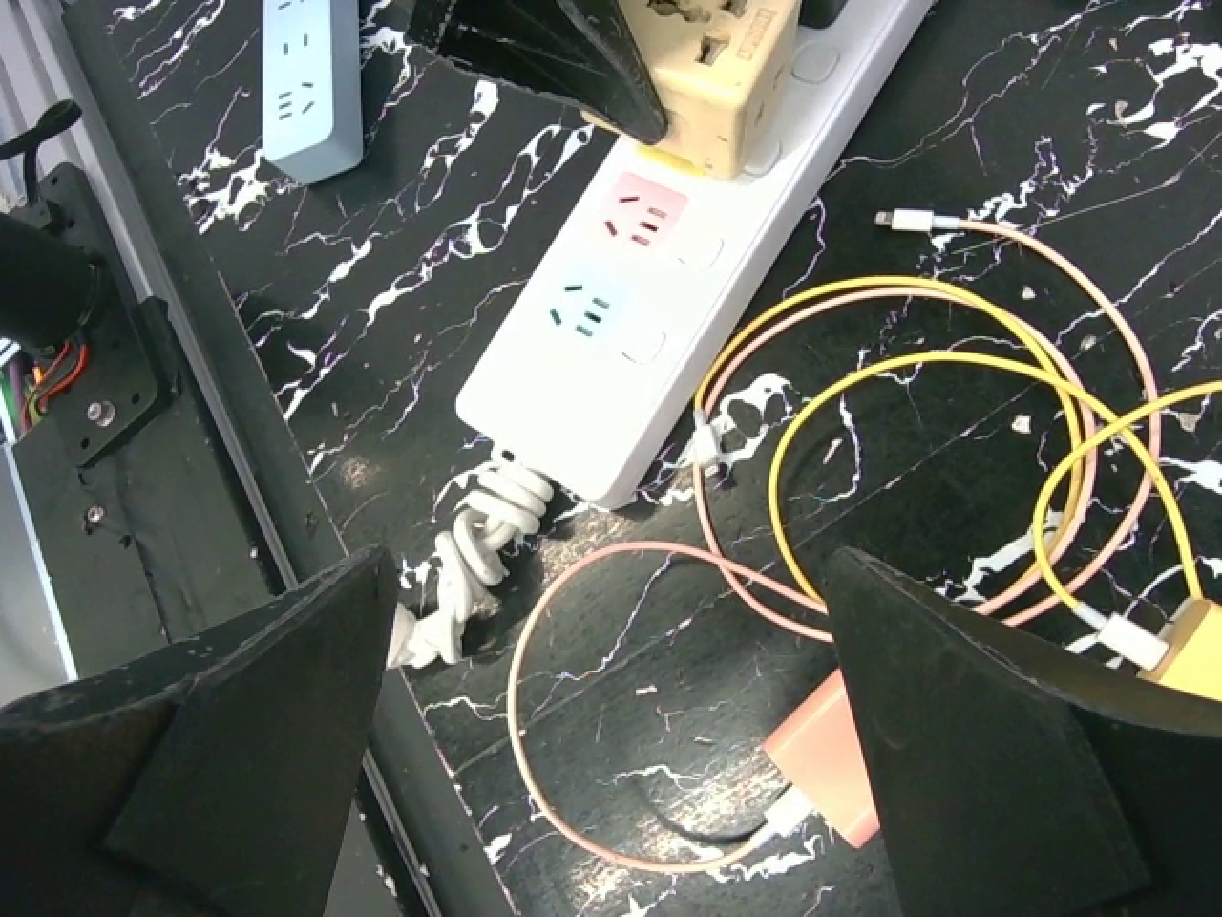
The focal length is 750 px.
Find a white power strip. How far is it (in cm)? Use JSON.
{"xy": [659, 258], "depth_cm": 28.6}
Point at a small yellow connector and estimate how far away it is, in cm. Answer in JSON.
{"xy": [1190, 667], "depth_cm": 20.6}
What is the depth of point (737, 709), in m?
0.272
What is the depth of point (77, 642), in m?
0.381
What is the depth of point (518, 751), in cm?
29.0
